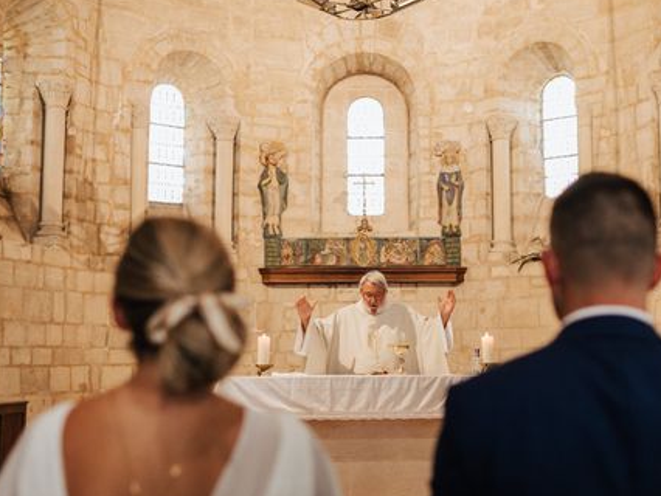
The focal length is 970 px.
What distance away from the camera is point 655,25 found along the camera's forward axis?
12018 millimetres

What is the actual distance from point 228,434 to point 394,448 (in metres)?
4.65

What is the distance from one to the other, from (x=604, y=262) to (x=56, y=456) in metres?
1.04

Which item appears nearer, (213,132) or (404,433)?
(404,433)

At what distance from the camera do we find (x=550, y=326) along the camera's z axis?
12983 millimetres

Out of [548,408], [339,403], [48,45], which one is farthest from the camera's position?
[48,45]

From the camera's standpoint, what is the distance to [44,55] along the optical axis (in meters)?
12.4

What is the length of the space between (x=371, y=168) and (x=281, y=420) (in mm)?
12782

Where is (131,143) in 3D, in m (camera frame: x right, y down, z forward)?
(-2.68, -1.41, 13.21)

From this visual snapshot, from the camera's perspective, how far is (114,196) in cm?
1300

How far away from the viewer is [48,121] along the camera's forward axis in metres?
12.3

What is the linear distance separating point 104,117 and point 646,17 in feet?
23.4

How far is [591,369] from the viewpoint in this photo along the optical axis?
5.22 feet

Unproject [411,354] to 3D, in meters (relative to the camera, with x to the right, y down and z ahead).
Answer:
(0.63, 0.82, 7.50)

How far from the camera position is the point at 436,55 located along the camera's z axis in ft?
45.6

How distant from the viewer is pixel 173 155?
14.1 metres

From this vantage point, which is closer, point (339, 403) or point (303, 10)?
point (339, 403)

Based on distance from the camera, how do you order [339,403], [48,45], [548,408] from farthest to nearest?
[48,45] > [339,403] > [548,408]

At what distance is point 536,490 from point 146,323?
752 mm

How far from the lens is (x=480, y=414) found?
1.59 meters

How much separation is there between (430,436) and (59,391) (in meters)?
6.74

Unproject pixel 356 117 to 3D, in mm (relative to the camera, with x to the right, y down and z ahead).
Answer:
(389, -1983, 14656)

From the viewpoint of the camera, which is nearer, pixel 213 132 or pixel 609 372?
pixel 609 372
